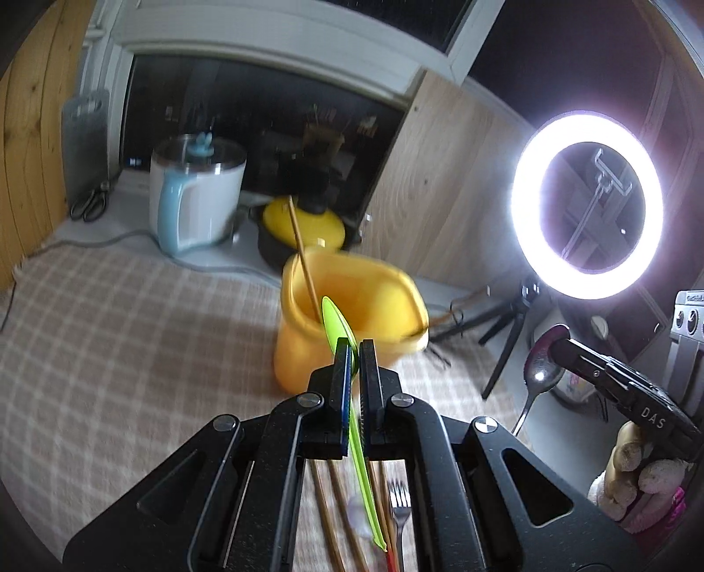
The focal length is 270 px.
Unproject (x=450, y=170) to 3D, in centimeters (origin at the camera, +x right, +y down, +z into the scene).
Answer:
(19.1, -21.2, 48.0)

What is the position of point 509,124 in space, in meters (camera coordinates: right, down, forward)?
(0.328, -0.323, 0.431)

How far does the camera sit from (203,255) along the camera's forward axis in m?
0.397

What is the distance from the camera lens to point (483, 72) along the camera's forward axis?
41.0cm

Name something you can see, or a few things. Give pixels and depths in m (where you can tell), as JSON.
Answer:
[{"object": "yellow lid", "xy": [308, 222], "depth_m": 0.408}, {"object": "counter", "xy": [110, 330]}, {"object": "metal spoon", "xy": [544, 365], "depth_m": 0.150}, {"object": "bright ring light", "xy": [588, 205]}, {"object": "green spoon", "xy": [337, 321]}, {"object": "fork", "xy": [399, 506], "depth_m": 0.219}]

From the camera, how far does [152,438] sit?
0.179 m

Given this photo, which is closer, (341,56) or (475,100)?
(341,56)

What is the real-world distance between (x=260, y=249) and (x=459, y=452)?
1.386ft

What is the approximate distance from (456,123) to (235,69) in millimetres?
442

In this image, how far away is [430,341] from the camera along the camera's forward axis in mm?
459

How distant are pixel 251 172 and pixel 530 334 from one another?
2.721 ft

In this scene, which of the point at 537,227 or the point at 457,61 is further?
the point at 457,61

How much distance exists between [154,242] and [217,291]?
16.0cm

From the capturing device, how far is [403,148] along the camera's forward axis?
444mm

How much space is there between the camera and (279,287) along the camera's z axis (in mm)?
416

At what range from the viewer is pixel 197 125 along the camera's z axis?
434 millimetres

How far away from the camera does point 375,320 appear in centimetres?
32.7
